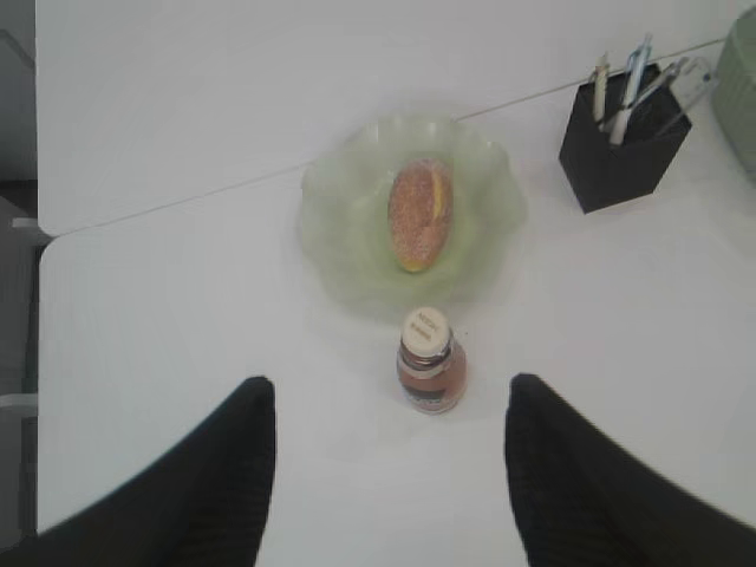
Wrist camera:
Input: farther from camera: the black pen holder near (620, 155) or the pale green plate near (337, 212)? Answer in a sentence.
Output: Given the black pen holder near (620, 155) and the pale green plate near (337, 212), the farther one from the lens is the pale green plate.
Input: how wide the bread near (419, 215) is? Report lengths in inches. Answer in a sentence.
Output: To grasp the bread near (419, 215), the gripper must open about 2.4 in.
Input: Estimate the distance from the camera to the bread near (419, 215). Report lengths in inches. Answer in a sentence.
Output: The estimated depth of the bread near (419, 215) from the camera is 21.2 in.
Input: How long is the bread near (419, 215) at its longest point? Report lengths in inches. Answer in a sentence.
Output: The longest measurement of the bread near (419, 215) is around 4.4 in.
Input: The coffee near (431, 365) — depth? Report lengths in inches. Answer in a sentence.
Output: The coffee near (431, 365) has a depth from the camera of 16.2 in.
